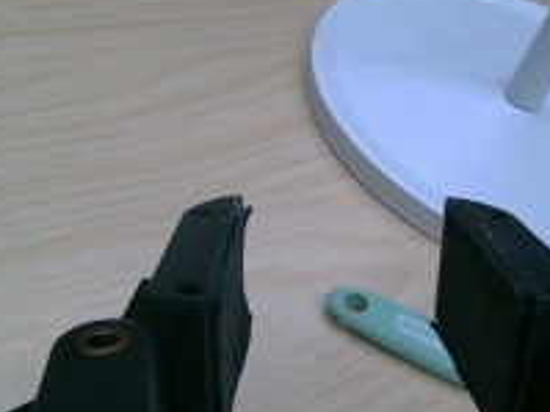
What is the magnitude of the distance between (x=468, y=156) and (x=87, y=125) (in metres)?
0.155

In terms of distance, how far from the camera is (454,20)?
329 millimetres

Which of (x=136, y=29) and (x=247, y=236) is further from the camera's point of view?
(x=136, y=29)

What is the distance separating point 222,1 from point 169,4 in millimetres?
28

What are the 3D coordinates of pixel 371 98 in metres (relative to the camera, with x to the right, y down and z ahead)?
(0.043, -0.047, 0.265)

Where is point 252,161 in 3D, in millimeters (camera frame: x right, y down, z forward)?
(-8, -17, 241)

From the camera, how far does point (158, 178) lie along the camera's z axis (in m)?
0.226

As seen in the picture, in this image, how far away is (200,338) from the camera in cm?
7.8

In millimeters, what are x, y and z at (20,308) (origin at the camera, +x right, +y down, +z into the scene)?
(-76, 31, 181)

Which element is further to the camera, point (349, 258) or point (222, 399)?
point (349, 258)

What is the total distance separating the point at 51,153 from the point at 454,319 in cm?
17.2

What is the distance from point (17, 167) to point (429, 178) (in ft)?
0.502

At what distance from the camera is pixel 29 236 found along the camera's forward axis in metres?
0.199

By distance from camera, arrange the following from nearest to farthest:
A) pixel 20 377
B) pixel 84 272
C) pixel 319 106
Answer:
pixel 20 377, pixel 84 272, pixel 319 106

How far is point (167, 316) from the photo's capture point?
78 millimetres

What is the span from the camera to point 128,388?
0.065m

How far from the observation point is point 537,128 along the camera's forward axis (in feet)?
0.903

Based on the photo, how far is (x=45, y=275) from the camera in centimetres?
19.0

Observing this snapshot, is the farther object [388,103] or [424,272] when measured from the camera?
[388,103]

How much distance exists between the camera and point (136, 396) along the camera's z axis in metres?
0.063

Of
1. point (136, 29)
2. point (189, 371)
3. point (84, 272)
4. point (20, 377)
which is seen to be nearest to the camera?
point (189, 371)

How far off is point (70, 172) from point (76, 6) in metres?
0.107
